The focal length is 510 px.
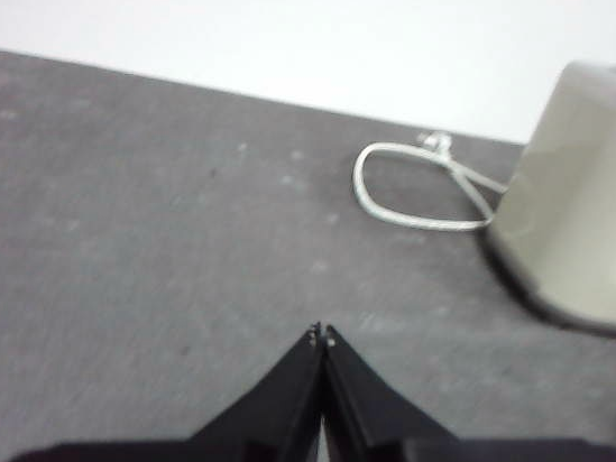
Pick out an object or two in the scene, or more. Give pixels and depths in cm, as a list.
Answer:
- toaster (594,205): 36.0 cm

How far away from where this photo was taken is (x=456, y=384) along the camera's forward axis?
1.082 feet

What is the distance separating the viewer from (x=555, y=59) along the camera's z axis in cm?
78.5

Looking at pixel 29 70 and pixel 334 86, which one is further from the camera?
pixel 334 86

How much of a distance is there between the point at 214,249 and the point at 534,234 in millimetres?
259

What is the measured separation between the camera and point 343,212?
0.505 metres

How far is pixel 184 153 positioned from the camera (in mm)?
547

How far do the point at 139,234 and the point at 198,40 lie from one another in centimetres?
41.4

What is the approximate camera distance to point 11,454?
0.235 metres

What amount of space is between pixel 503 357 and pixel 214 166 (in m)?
0.333

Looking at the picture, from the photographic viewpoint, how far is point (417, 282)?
1.391ft

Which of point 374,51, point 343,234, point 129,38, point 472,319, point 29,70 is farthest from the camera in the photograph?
point 374,51

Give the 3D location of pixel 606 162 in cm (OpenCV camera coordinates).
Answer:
(20.5, -4.8, 34.8)

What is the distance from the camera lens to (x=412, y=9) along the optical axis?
725 millimetres

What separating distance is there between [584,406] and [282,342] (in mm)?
206

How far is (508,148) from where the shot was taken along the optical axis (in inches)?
32.02

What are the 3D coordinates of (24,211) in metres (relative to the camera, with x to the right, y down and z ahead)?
(-0.216, -0.015, 0.396)

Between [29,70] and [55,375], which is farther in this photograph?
[29,70]
